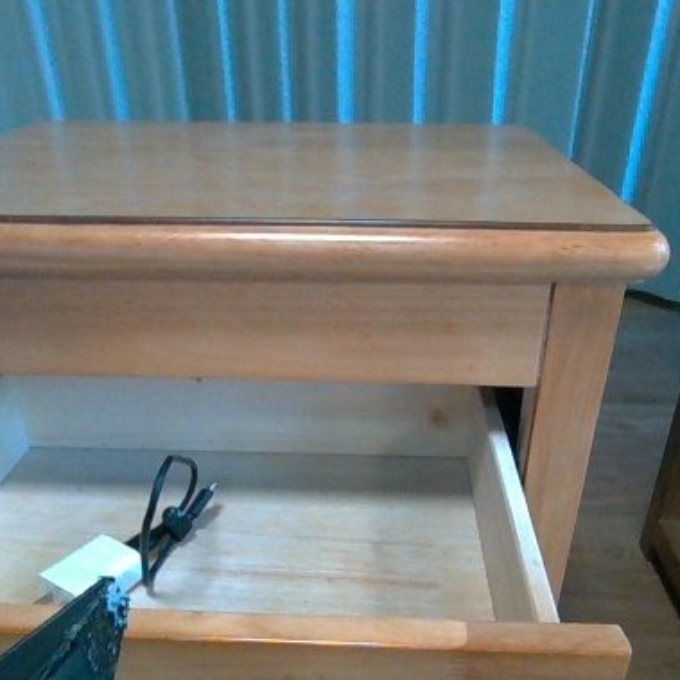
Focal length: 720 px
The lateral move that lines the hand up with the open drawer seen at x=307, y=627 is 0.8 in to the left.
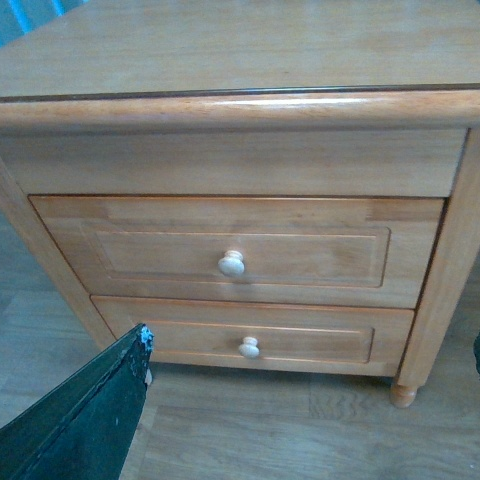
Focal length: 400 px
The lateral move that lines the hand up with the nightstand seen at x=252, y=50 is 1.0 in to the left.
